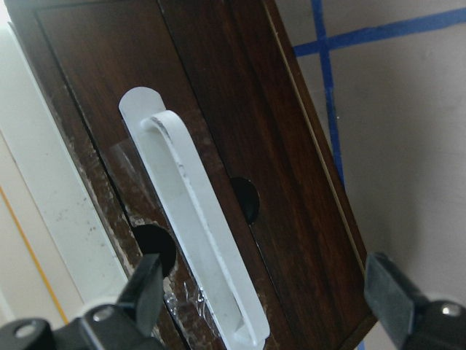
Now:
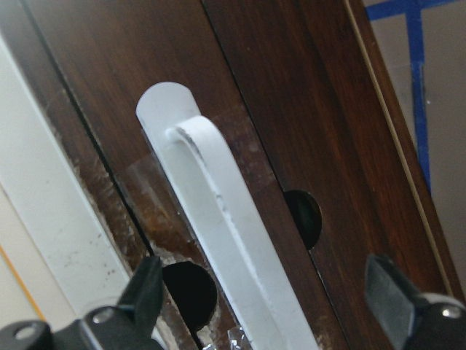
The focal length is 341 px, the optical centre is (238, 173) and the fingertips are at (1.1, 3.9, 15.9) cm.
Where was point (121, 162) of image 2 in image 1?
[106, 142]
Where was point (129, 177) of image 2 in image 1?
[111, 155]
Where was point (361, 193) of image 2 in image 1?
[290, 184]
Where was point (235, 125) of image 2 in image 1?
[193, 123]
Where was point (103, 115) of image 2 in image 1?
[94, 107]
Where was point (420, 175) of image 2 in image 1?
[336, 174]
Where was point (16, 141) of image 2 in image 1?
[25, 121]
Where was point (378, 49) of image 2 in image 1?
[302, 77]
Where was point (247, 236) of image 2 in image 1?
[204, 201]
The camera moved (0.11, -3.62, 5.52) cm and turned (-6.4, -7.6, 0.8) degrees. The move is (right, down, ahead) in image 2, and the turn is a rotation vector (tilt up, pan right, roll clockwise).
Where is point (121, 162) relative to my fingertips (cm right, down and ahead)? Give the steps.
In image 1: (106, 142)
Lens distortion: small
Without the rotation = (106, 142) rotated by (6.4, 7.6, -0.8) degrees = (153, 107)
Shift in y = 107 - 162 = -55 px
Pixels from centre = 107 - 173 = -66 px
Depth = (focal length · move down - pixels from centre · move ahead) / shift = (341 · (-3.62) - (-66) · 5.52) / (-55) = (-1234.42 - (-364.32)) / (-55) = -870.1 / (-55) = 15.8 cm
Right of the camera = (x - centre x) · depth / focal length = (121 - 238) · 15.8 / 341 = -5.4 cm
Down from the camera = (y - centre y) · depth / focal length = (162 - 173) · 15.8 / 341 = -0.5 cm
Offset = (right, down, depth) - fingertips = (-5.4, -0.5, 15.8) - (1.1, 3.9, 15.9) = (-6.5, -4.4, -0.1) cm
Is that point where the fingertips would close? no
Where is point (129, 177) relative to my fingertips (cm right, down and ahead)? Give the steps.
In image 1: (111, 155)
Lens distortion: small
Without the rotation = (111, 155) rotated by (6.4, 7.6, -0.8) degrees = (159, 119)
Shift in y = 119 - 177 = -58 px
Pixels from centre = 119 - 173 = -54 px
Depth = (focal length · move down - pixels from centre · move ahead) / shift = (341 · (-3.62) - (-54) · 5.52) / (-58) = (-1234.42 - (-298.08)) / (-58) = -936.34 / (-58) = 16.1 cm
Right of the camera = (x - centre x) · depth / focal length = (129 - 238) · 16.1 / 341 = -5.1 cm
Down from the camera = (y - centre y) · depth / focal length = (177 - 173) · 16.1 / 341 = 0.2 cm
Offset = (right, down, depth) - fingertips = (-5.1, 0.2, 16.1) - (1.1, 3.9, 15.9) = (-6.2, -3.7, 0.2) cm
Is that point where the fingertips would close? no
